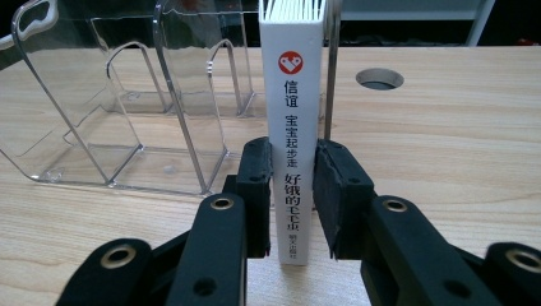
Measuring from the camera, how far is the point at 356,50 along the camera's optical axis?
1.182 ft

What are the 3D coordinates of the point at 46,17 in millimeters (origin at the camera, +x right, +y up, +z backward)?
(-126, 77, -156)

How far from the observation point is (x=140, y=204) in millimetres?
203

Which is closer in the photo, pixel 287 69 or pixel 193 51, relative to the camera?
pixel 287 69

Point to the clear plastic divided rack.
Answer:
(128, 115)

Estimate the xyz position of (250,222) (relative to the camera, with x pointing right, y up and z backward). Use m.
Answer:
(-0.005, -0.020, -0.080)

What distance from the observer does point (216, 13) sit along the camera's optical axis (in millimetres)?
197

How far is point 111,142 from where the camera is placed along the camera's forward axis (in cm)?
20.8

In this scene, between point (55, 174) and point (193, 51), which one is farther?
point (55, 174)

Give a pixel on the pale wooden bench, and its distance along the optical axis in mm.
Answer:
(447, 153), 213 mm

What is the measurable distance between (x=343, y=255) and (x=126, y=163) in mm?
201

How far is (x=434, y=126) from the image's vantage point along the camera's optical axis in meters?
0.237

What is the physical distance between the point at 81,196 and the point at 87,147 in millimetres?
53

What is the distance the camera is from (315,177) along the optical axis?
0.332 ft

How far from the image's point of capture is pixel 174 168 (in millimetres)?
226

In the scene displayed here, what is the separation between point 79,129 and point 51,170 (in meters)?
0.089

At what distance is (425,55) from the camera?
0.334m

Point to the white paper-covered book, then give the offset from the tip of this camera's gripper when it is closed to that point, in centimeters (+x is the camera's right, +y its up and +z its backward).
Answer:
[294, 128], offset (-0.1, 1.7, 2.1)

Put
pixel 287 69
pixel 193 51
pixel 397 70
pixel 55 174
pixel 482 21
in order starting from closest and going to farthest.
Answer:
pixel 287 69 < pixel 193 51 < pixel 55 174 < pixel 397 70 < pixel 482 21

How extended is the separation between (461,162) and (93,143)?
0.874 feet
